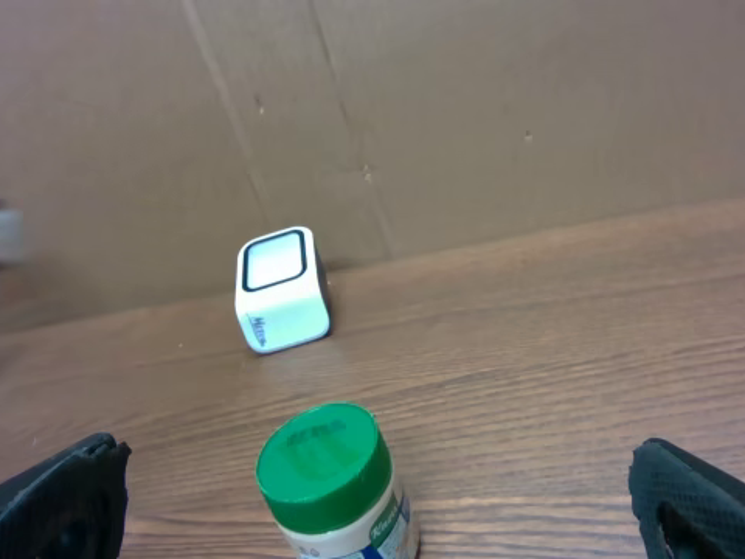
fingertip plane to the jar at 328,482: 10 centimeters.
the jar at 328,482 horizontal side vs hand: Left.
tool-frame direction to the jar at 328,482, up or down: Down.
